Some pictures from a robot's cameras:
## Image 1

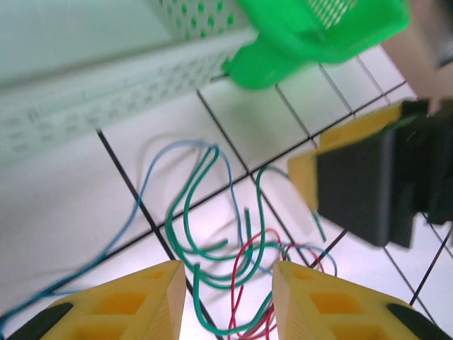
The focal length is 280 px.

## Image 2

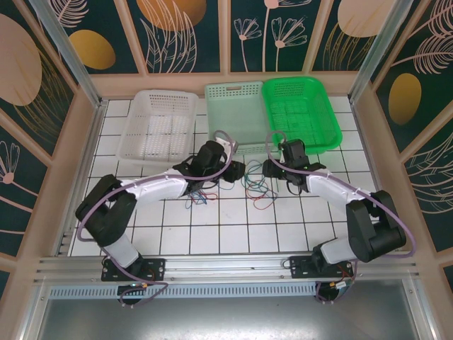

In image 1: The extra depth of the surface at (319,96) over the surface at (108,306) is 28 cm.
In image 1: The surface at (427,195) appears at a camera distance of 13 cm.
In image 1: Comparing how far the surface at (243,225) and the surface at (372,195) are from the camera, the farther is the surface at (243,225).
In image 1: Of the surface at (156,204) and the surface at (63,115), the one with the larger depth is the surface at (156,204).
